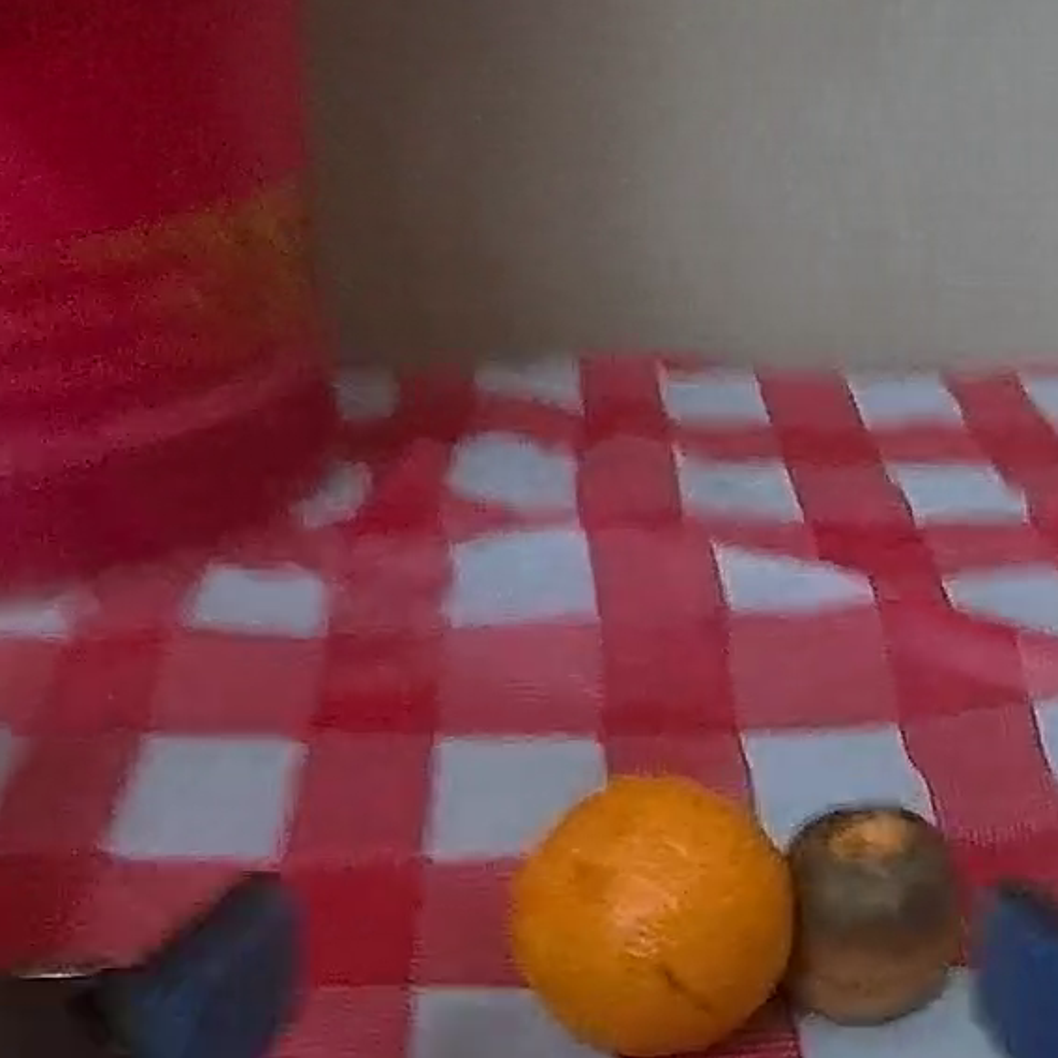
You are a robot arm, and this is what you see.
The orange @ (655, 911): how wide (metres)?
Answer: 0.036
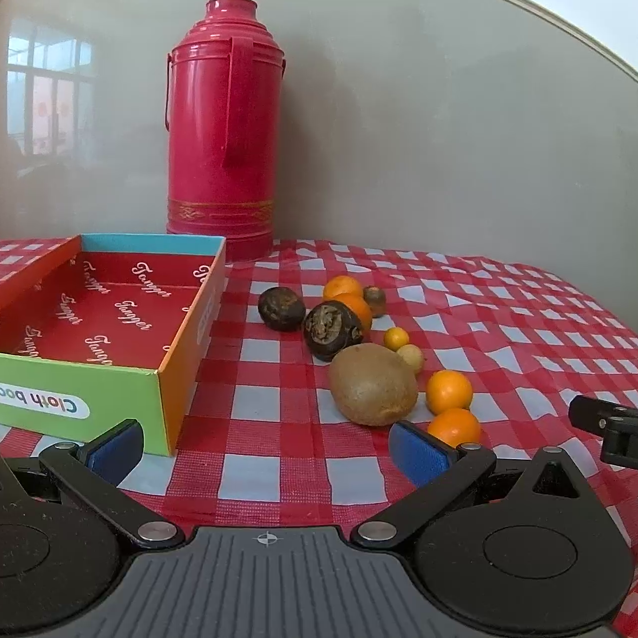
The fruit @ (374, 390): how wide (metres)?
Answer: 0.051
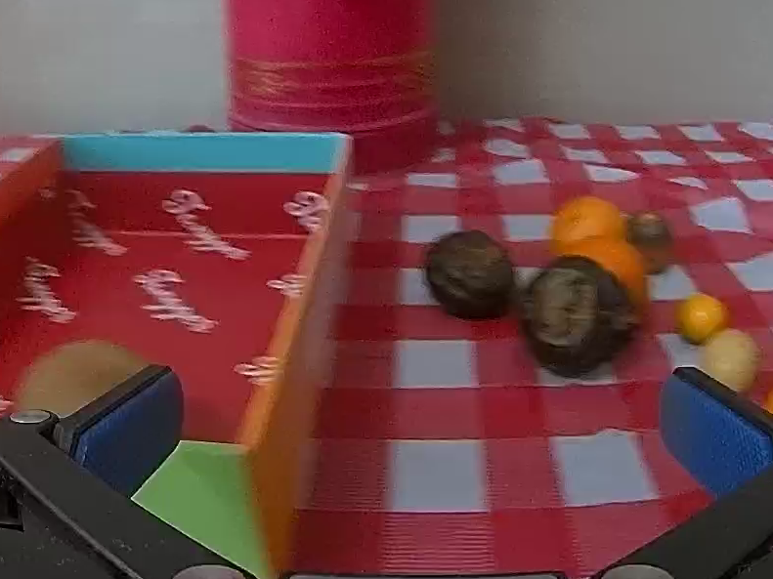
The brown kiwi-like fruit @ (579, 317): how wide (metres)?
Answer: 0.042
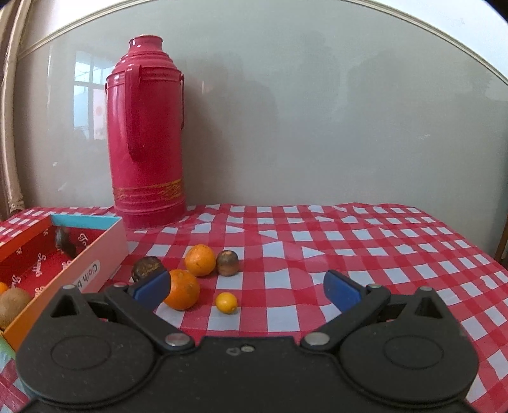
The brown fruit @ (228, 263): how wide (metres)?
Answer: 0.027
